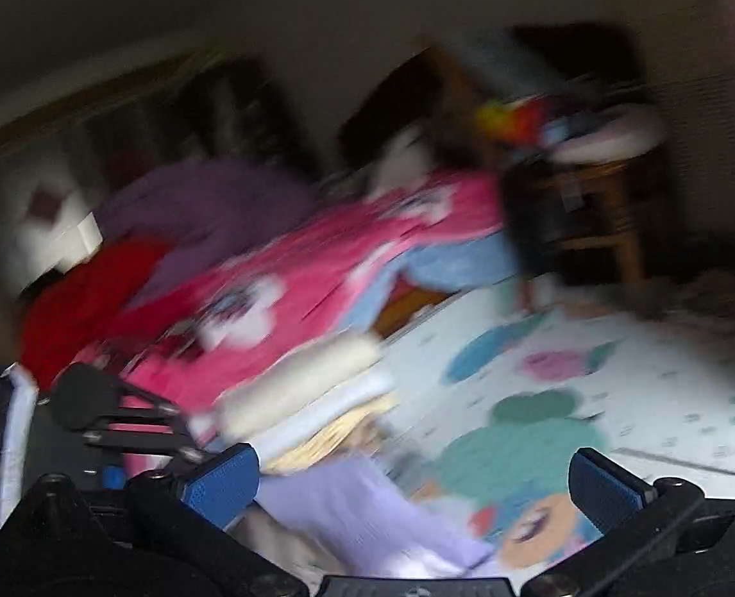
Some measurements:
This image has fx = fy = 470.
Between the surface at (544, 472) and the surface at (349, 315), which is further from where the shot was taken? the surface at (349, 315)
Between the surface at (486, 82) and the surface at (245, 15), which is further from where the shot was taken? the surface at (245, 15)
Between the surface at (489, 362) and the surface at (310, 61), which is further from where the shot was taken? the surface at (310, 61)
